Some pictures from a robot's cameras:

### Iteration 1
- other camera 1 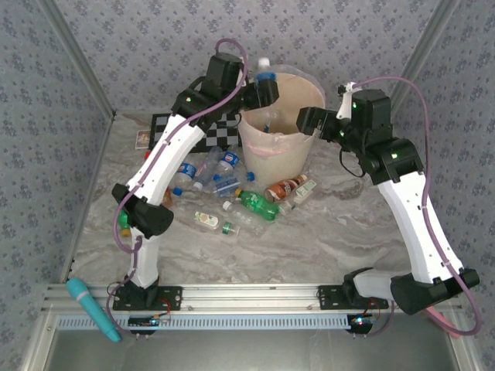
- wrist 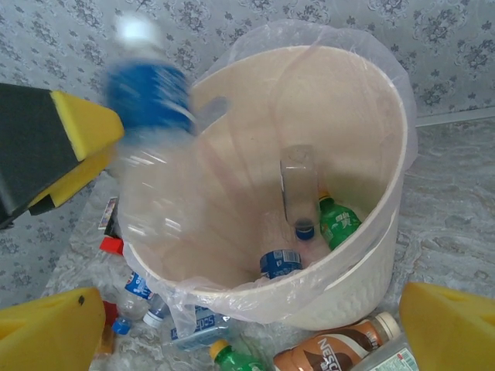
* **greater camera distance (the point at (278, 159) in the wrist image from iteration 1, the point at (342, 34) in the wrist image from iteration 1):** point at (278, 159) in the wrist image from iteration 1
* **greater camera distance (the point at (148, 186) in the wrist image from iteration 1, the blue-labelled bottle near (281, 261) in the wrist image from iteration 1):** blue-labelled bottle near (281, 261) in the wrist image from iteration 1

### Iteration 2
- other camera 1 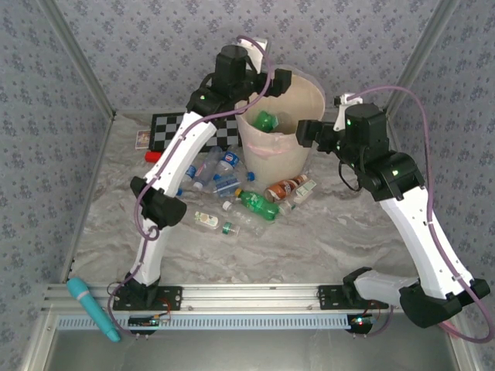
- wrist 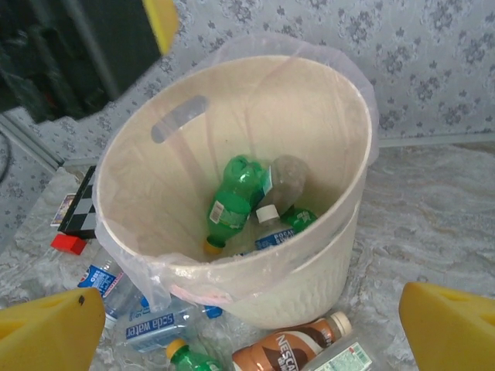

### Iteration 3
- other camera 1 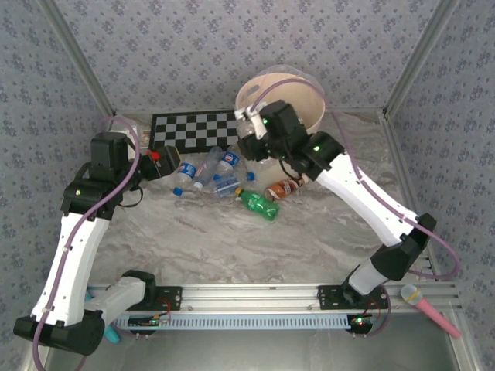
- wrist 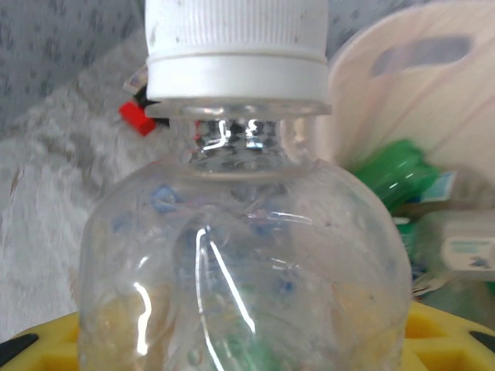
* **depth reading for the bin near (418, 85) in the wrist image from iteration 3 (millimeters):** 273
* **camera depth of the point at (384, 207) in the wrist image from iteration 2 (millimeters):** 523
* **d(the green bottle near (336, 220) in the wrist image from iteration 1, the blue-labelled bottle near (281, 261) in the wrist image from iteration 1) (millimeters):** 103
